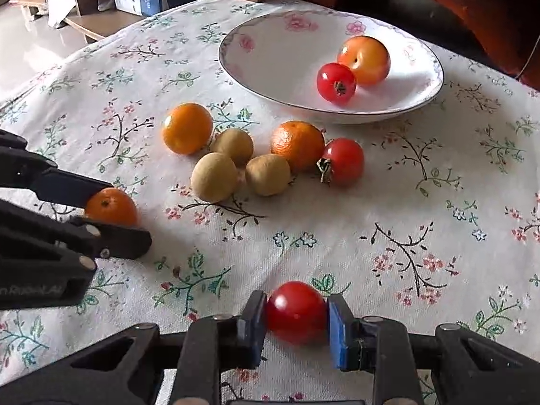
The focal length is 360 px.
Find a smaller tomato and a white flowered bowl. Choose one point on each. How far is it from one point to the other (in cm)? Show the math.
Smaller tomato: pixel (335, 79), depth ≈ 24.2 cm
White flowered bowl: pixel (274, 53), depth ≈ 30.1 cm
Offset across the image ≈ 7.0 cm
Depth offset = 30.1 - 24.2 = 5.9 cm
Straight-line distance = √(offset across the image² + depth offset²) = √(7.0² + 5.9²) = 9.2 cm
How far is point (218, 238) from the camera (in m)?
0.196
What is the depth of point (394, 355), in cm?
7.7
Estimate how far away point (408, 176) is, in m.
0.229
